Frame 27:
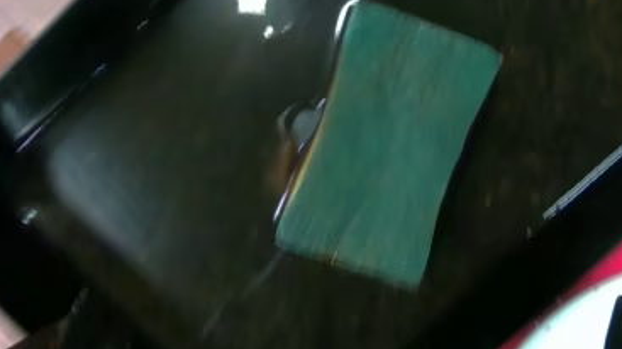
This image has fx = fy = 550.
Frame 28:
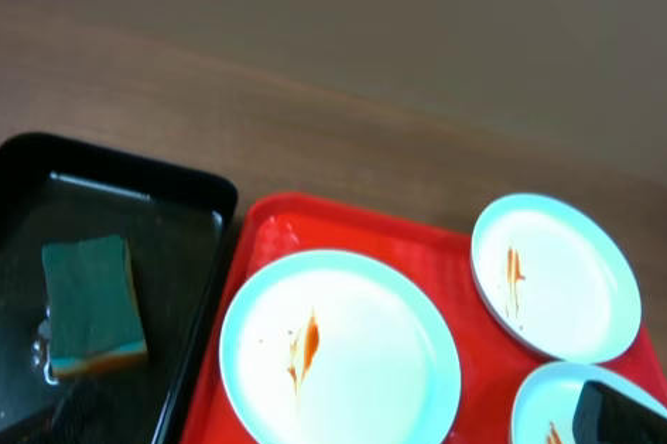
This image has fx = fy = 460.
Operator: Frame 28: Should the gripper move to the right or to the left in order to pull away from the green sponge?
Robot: Right
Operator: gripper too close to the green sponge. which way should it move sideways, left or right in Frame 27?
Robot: Left
